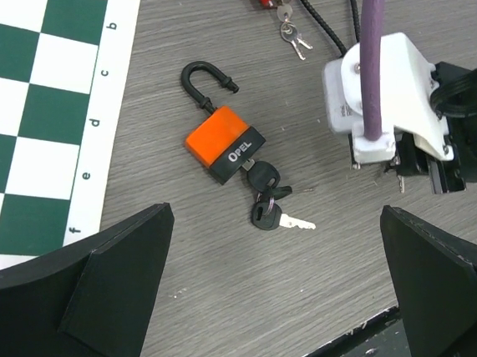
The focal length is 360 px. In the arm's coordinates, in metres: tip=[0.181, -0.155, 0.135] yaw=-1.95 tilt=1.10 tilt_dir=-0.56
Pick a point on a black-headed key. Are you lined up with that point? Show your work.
Black-headed key: pixel (263, 175)
Going straight down, the gripper lands at: (216, 224)
Error right in the picture ≈ 0.031 m
Error up in the picture ≈ 0.036 m
Picture right, in the arm's axes = (cos(yaw), sin(yaw)) = (cos(-1.95), sin(-1.95)) = (-0.370, -0.929)
Picture up, in the arm's axes = (-sin(yaw), cos(yaw)) = (0.929, -0.370)
Move = error right * picture right + error up * picture up = 0.031 * (-0.370, -0.929) + 0.036 * (0.929, -0.370) = (0.022, -0.042) m
Target = tip + move = (0.181, -0.155) + (0.022, -0.042) = (0.203, -0.197) m
Distance to move = sqrt(0.022^2 + (-0.042)^2) = 0.047 m
Lined up (within 0.02 m)? 0.047 >= 0.02, so no
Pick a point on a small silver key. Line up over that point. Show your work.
Small silver key: pixel (288, 222)
Going straight down, the gripper lands at: (216, 224)
Error right in the picture ≈ 0.057 m
Error up in the picture ≈ 0.002 m
Picture right, in the arm's axes = (cos(yaw), sin(yaw)) = (cos(-1.95), sin(-1.95)) = (-0.370, -0.929)
Picture up, in the arm's axes = (-sin(yaw), cos(yaw)) = (0.929, -0.370)
Move = error right * picture right + error up * picture up = 0.057 * (-0.370, -0.929) + 0.002 * (0.929, -0.370) = (-0.019, -0.054) m
Target = tip + move = (0.181, -0.155) + (-0.019, -0.054) = (0.162, -0.209) m
Distance to move = sqrt((-0.019)^2 + (-0.054)^2) = 0.057 m
Already lined up (within 0.02 m)? 0.057 >= 0.02, so no
